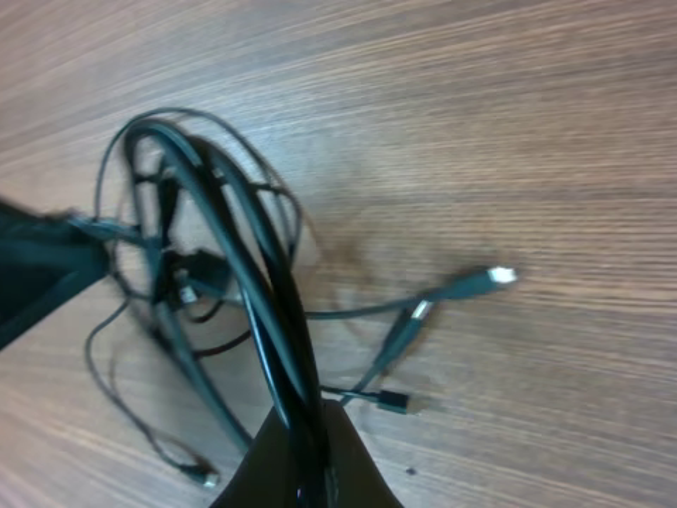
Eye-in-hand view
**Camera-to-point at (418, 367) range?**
10.0 in

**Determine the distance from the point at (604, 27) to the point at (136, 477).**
16.6 in

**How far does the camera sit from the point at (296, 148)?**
11.7 in

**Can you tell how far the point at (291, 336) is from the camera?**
3.3 in

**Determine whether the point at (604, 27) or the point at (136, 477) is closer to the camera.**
the point at (604, 27)

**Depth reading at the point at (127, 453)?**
14.0 in

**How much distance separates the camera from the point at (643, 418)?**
8.2 in

